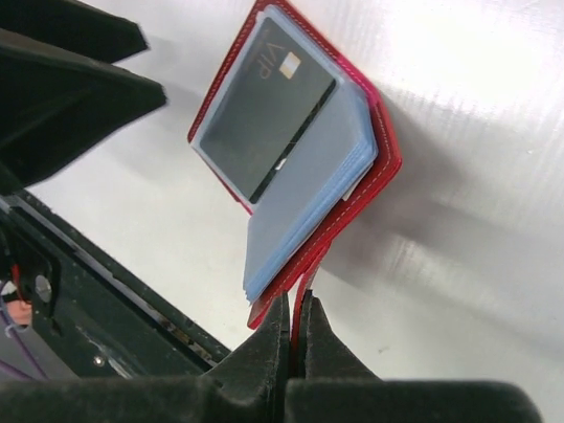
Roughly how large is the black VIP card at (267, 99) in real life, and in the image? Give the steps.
Physical span ≈ 8.2 cm
Opposite edges: (220, 168), (303, 49)
Apparent span = √((303 − 220)² + (168 − 49)²) = 145 px
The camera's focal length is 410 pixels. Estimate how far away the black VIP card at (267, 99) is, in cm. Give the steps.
Distance = focal length × physical span ÷ apparent span = 410 × 8.2 ÷ 145 = 23.2 cm
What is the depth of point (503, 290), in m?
0.179
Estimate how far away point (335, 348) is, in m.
0.095
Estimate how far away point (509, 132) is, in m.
0.166
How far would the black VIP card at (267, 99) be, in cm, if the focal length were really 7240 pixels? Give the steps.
Distance = focal length × physical span ÷ apparent span = 7240 × 8.2 ÷ 145 = 409.4 cm
